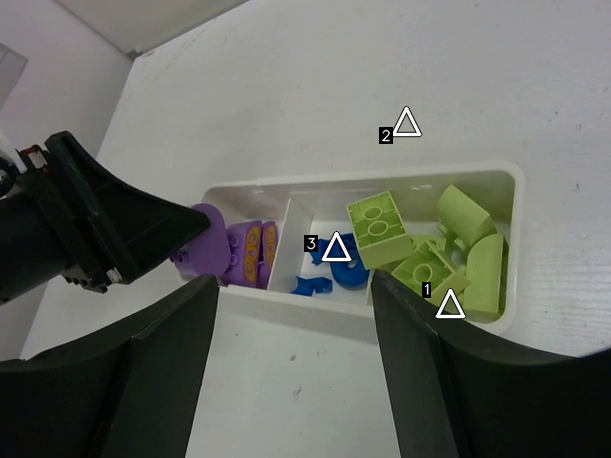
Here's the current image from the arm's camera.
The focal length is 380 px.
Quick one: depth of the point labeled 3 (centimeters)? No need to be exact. roughly 30 centimeters
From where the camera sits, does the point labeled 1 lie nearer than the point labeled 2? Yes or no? yes
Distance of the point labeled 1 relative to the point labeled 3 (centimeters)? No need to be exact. roughly 10 centimeters
